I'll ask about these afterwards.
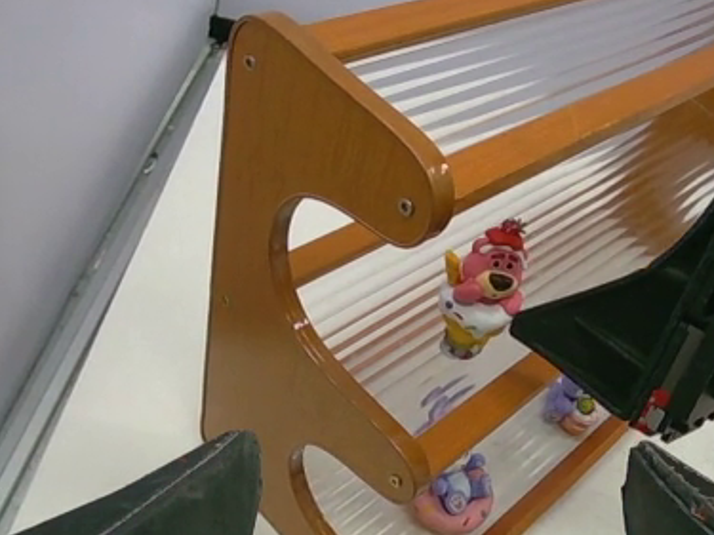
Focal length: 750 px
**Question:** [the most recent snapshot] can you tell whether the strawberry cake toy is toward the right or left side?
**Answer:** Right.

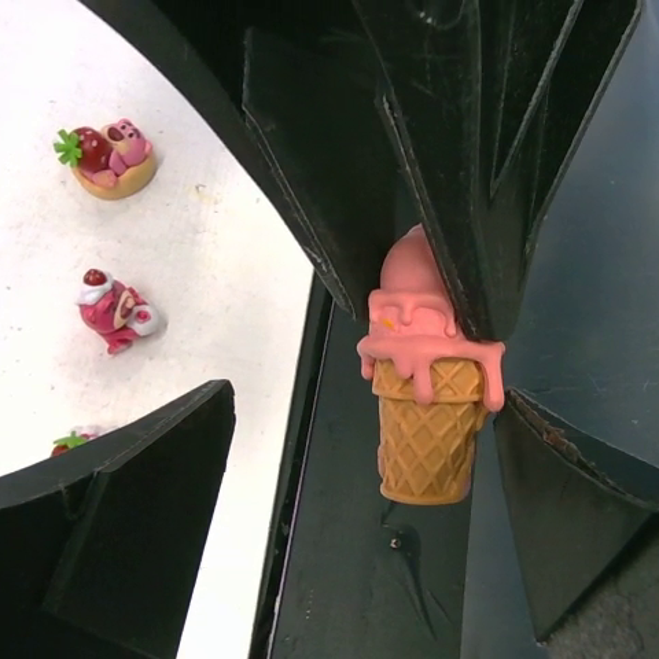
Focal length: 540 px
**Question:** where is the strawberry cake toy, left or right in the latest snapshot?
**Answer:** Left.

